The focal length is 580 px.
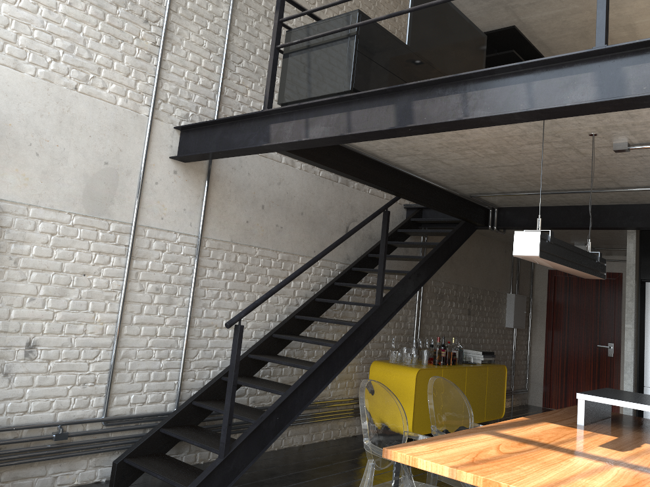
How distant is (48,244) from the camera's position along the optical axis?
12.0 feet

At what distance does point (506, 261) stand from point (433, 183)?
172 inches

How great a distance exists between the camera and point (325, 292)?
535 centimetres

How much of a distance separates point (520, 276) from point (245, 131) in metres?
6.75

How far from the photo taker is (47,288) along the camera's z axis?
365 cm

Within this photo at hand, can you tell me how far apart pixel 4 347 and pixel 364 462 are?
3056mm

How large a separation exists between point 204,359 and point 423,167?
7.58ft

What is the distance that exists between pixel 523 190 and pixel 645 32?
167 inches

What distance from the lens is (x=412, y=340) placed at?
659 centimetres

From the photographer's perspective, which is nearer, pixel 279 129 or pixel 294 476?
pixel 279 129

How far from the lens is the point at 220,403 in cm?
427

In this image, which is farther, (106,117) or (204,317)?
(204,317)

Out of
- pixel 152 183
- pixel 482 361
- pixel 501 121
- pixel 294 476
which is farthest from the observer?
pixel 482 361

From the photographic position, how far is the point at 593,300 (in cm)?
927

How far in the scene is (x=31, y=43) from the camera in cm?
351

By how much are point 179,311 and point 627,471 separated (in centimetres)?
304

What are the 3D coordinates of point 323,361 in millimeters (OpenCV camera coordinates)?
(-12, 847, 4240)

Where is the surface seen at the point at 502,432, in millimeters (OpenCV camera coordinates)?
(960, 1019, 3221)

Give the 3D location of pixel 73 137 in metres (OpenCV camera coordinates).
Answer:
(-1.63, -0.69, 3.73)

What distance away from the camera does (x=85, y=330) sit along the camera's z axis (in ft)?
12.7

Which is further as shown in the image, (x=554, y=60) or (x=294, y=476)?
(x=294, y=476)

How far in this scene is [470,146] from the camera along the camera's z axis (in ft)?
13.0

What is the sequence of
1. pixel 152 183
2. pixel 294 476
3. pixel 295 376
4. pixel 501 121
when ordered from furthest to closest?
1. pixel 295 376
2. pixel 294 476
3. pixel 152 183
4. pixel 501 121
